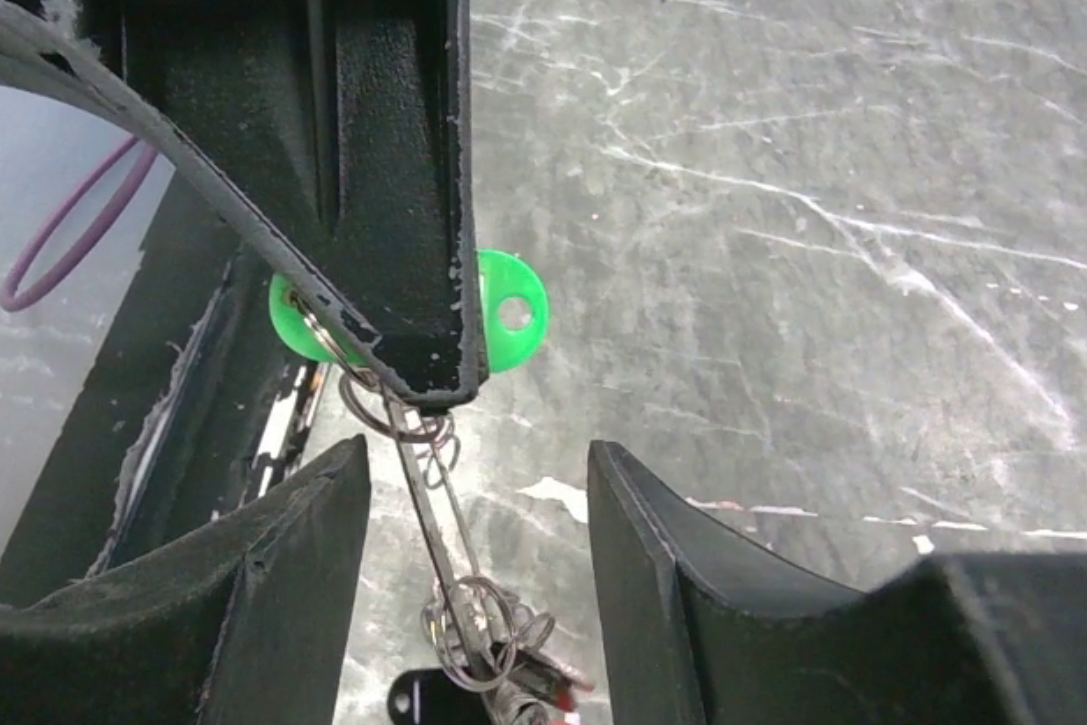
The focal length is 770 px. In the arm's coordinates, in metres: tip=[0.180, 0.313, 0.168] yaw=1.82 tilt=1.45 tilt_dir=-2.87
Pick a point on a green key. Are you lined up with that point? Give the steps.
Green key: at (509, 314)
Going straight down, the gripper lands at: (478, 460)
Offset right in the picture ≈ 0.010 m
Offset up in the picture ≈ 0.018 m
Picture right, in the arm's axes = (cos(yaw), sin(yaw)) = (cos(1.82), sin(1.82)) = (-0.247, 0.969)
Picture up, in the arm's axes = (-sin(yaw), cos(yaw)) = (-0.969, -0.247)
Move = offset right × picture right + offset up × picture up = 0.010 × (-0.247, 0.969) + 0.018 × (-0.969, -0.247) = (-0.020, 0.005) m
Goal = tip + move = (0.180, 0.313) + (-0.020, 0.005) = (0.160, 0.318) m
Length of the move = √((-0.020)² + 0.005²) = 0.021 m
Lined up (within 0.02 m)? 0.021 ≥ 0.02, so no
